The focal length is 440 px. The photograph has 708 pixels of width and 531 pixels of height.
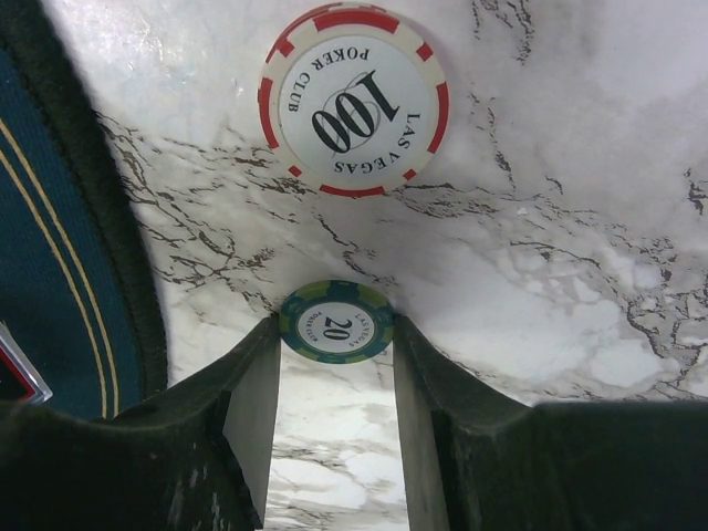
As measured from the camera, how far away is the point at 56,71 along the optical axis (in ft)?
0.304

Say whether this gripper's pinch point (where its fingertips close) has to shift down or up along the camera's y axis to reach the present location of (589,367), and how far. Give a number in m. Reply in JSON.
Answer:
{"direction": "down", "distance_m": 0.019}

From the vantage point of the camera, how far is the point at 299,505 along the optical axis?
0.262 m

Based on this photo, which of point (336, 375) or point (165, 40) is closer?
point (165, 40)

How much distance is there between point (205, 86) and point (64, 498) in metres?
0.085

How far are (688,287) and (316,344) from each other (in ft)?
0.402

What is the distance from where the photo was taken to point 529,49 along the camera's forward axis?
3.59 inches

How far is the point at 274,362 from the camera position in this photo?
116 millimetres

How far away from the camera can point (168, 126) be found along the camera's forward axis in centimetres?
10.4

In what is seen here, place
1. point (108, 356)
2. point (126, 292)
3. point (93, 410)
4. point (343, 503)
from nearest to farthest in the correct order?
1. point (126, 292)
2. point (108, 356)
3. point (93, 410)
4. point (343, 503)

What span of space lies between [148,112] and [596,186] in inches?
4.48

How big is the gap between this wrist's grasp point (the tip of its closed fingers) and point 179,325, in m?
0.057

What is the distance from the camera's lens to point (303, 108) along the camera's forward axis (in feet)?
0.298

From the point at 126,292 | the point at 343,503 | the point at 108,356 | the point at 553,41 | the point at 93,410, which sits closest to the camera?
the point at 553,41

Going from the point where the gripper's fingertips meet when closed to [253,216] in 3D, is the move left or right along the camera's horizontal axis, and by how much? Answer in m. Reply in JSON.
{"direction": "left", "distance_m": 0.023}

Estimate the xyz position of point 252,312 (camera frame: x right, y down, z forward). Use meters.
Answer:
(-0.036, 0.015, 0.147)

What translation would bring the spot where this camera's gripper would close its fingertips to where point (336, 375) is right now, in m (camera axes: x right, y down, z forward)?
(-0.002, 0.023, 0.022)

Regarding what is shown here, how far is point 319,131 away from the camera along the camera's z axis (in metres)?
0.094

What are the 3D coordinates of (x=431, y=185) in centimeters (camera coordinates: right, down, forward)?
(2.0, -2.2, 11.4)

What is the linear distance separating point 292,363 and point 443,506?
10.9 centimetres

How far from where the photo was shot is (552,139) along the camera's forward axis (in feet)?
0.344

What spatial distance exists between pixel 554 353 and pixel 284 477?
0.159 meters

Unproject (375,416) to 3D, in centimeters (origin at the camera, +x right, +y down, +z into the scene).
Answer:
(0.8, 6.6, 19.2)

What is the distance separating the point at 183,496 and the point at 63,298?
4.11 inches

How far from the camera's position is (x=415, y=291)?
14.0 cm

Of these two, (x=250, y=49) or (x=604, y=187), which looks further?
(x=604, y=187)

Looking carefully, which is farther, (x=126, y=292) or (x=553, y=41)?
(x=126, y=292)
